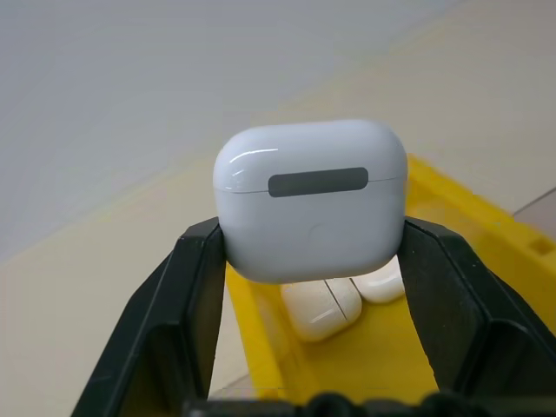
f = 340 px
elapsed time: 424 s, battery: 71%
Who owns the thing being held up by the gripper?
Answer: I can't tell from the photo who owns it.
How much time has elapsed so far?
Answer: The elapsed time is 424 s.
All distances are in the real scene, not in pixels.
Judging from the image, how far is the spot at pixel 488,344 from the spot at pixel 369,221?
Answer: Going straight from the spot at pixel 488,344 to the spot at pixel 369,221 covers 4 centimetres.
Along the viewing direction, how far away is the closed white case at 311,200?
Answer: The closed white case at 311,200 sits 8 centimetres from the camera.
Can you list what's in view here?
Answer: I can see a glossy white rounded case held between two dark gripper fingers, a yellow bin with more white rounded objects in it, and a pale surface behind.
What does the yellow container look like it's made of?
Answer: It seems to be made of plastic.
